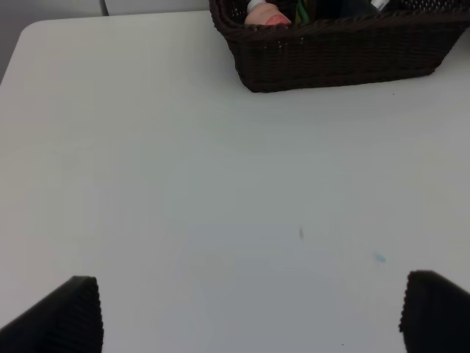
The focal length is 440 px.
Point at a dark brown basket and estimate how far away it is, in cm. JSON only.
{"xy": [337, 52], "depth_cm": 46.3}
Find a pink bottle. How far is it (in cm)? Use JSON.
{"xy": [264, 12], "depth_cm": 49.1}
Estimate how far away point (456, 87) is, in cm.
52.6
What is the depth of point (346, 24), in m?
0.422
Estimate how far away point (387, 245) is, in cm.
39.8
